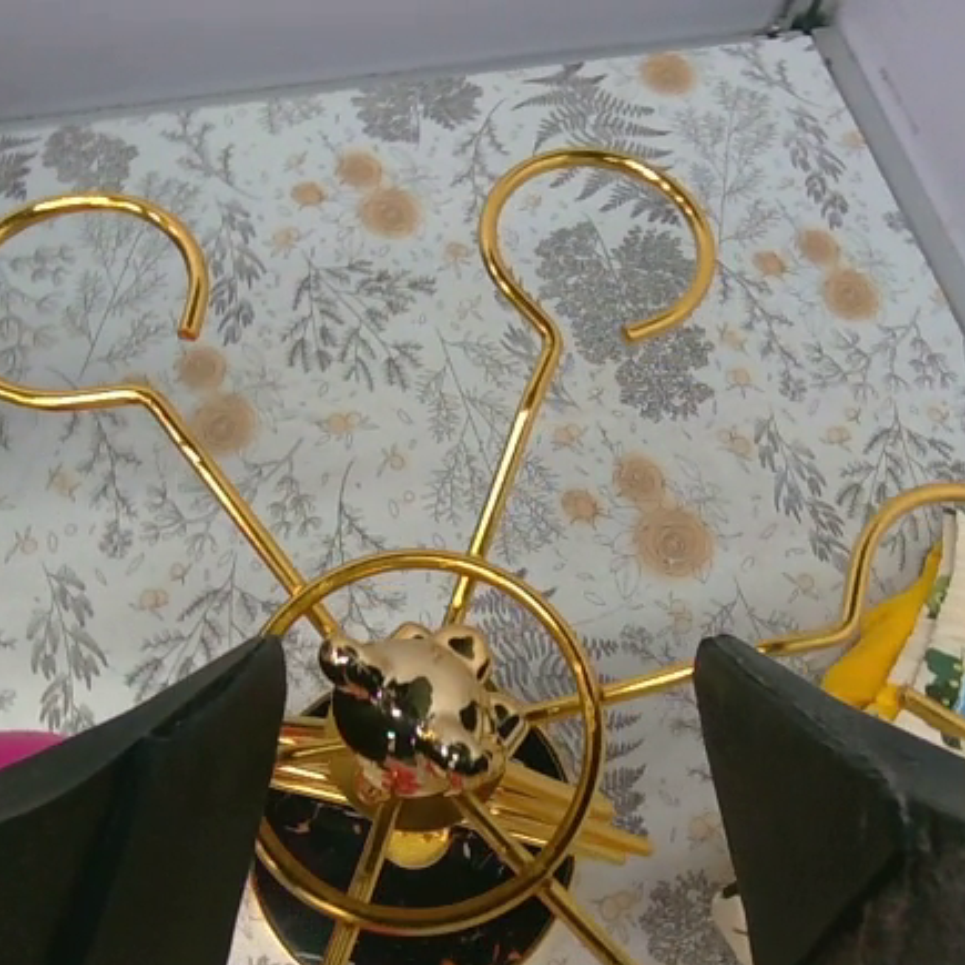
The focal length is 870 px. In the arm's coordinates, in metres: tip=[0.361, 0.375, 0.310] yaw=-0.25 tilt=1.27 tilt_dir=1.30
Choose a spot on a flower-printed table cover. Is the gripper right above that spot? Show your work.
Flower-printed table cover: at (16, 566)
Going straight down, the gripper lands at: (450, 815)
Error right in the picture ≈ -0.233 m
Error up in the picture ≈ 0.123 m
Picture right, in the arm's axes = (cos(yaw), sin(yaw)) = (cos(-0.25), sin(-0.25)) = (0.969, -0.247)
Picture up, in the arm's axes = (-sin(yaw), cos(yaw)) = (0.247, 0.969)
Move = error right × picture right + error up × picture up = -0.233 × (0.969, -0.247) + 0.123 × (0.247, 0.969) = (-0.195, 0.177) m
New position = tip + move = (0.361, 0.375) + (-0.195, 0.177) = (0.166, 0.552) m
Length of the move = √((-0.195)² + 0.177²) = 0.263 m
Lined up (within 0.02 m)? 0.263 ≥ 0.02, so no
